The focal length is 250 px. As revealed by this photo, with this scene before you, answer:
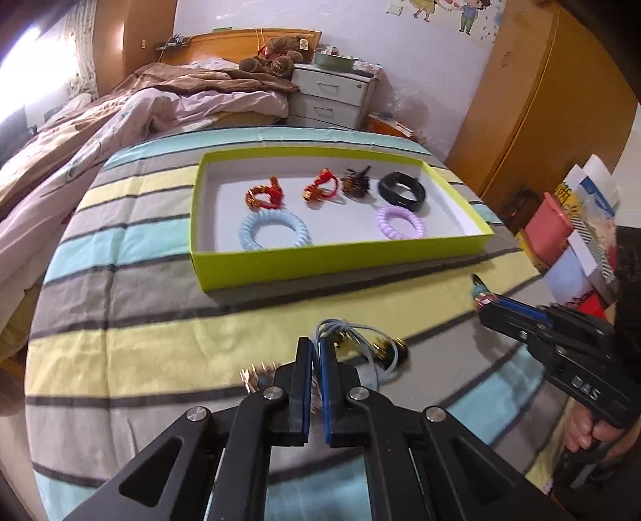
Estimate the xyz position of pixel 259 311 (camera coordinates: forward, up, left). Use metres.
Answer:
(0.151, -0.019, 0.037)

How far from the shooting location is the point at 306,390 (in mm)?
83

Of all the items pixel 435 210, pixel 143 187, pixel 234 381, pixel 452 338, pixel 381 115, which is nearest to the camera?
pixel 234 381

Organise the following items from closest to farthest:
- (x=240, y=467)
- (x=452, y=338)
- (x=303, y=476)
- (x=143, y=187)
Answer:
(x=240, y=467), (x=303, y=476), (x=452, y=338), (x=143, y=187)

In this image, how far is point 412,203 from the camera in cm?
23.8

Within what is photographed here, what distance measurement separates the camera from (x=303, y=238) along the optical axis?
184 mm

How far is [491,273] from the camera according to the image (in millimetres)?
225

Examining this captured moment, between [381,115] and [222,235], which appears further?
[381,115]

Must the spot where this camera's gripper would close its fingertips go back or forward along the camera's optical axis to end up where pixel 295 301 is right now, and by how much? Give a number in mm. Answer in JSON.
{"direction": "forward", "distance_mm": 30}

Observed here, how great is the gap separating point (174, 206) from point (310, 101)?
3.939ft

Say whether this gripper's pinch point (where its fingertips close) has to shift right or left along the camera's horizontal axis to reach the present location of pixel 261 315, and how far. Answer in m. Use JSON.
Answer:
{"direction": "left", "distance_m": 0.035}

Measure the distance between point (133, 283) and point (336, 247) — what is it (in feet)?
0.476

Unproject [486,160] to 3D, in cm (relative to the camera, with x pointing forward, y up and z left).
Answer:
(76.8, 50.8, -71.5)

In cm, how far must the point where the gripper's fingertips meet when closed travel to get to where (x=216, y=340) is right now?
5.9

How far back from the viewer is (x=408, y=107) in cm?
122.2

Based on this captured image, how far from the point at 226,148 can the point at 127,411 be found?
315mm

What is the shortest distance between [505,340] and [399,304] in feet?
0.382

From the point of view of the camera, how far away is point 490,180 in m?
0.747

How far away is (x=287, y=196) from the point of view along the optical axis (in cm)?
22.5

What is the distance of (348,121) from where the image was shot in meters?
1.080

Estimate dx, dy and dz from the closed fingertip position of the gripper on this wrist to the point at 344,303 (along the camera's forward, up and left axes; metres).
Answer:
(0.037, 0.019, -0.019)

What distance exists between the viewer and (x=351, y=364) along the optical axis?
14.2cm

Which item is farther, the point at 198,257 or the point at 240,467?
the point at 198,257

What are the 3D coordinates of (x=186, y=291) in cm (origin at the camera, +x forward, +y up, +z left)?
(14.7, -0.7, 8.7)

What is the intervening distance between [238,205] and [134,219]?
0.341ft

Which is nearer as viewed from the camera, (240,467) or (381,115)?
(240,467)

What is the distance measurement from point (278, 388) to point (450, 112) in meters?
1.800
